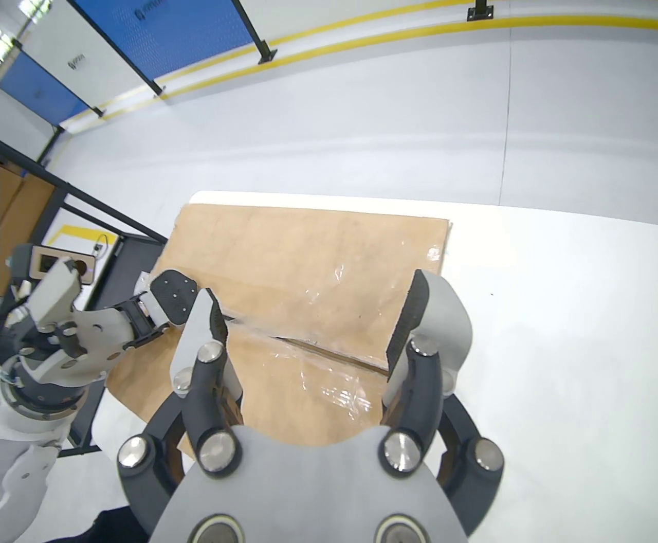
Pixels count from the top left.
Prompt: Report the depth value at the spot at pixel (587,223). Tell me briefly.
Response: Roughly 283 millimeters.

Prompt: Which lies at the greater depth: the spot at pixel (500,291) or the spot at pixel (442,350)? Tell me briefly.
Response: The spot at pixel (500,291), it's more distant.

Prompt: distance the spot at pixel (587,223) and the spot at pixel (65,402)
Tell me briefly.
Response: It's about 590 millimeters.

